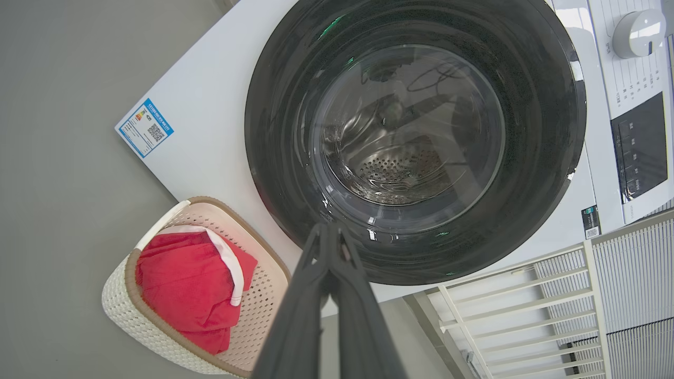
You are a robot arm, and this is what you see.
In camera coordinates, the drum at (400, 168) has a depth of 41.1 cm.
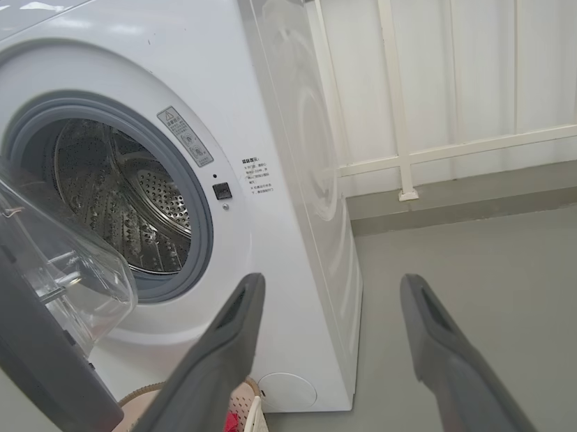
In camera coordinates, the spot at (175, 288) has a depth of 56.6 cm.
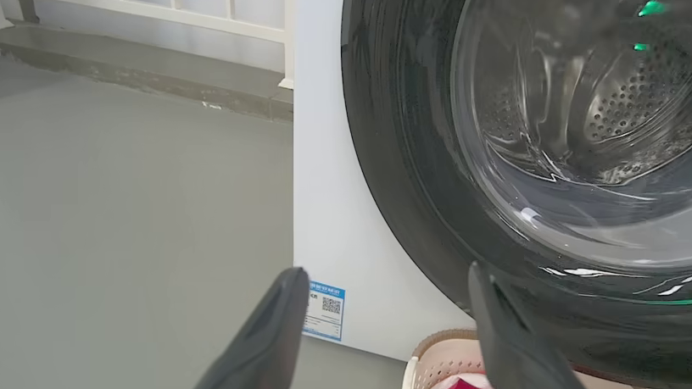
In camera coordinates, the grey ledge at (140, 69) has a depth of 102.9 cm.
